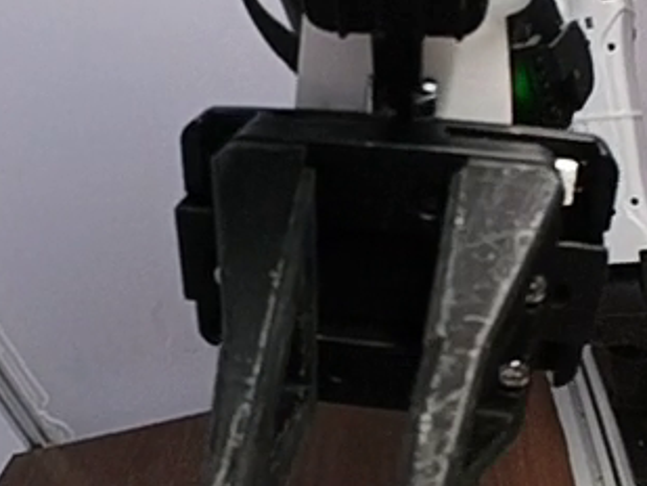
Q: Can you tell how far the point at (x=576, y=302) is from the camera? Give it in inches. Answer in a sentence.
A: From the viewpoint of this photo, the point at (x=576, y=302) is 6.1 inches away.
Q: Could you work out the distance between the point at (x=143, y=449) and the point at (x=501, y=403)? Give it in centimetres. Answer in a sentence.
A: The actual distance between the point at (x=143, y=449) and the point at (x=501, y=403) is close to 71.1 centimetres.
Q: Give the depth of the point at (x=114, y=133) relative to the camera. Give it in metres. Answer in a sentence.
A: Seen from the camera, the point at (x=114, y=133) lies at a depth of 0.734 metres.
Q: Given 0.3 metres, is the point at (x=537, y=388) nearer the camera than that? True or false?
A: False.
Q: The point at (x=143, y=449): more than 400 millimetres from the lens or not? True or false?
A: True.
